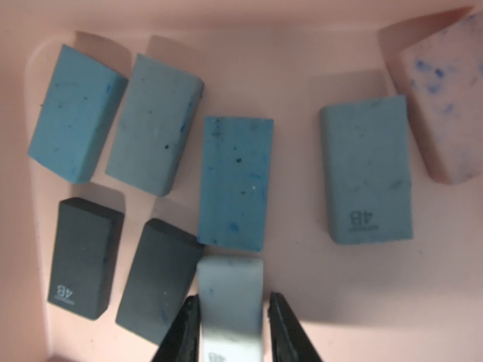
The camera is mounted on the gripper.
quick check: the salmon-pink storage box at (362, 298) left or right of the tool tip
Right.
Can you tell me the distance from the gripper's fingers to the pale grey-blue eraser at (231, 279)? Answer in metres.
~0.013 metres.
